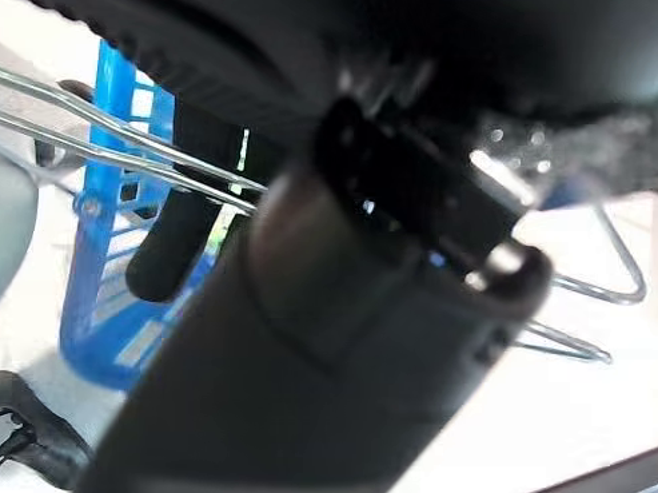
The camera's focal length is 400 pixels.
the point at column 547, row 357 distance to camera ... 690 mm.
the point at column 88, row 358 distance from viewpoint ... 286 mm.
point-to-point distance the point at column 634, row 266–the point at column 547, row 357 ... 241 mm.
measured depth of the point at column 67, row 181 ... 508 mm.
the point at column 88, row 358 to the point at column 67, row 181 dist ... 304 mm.
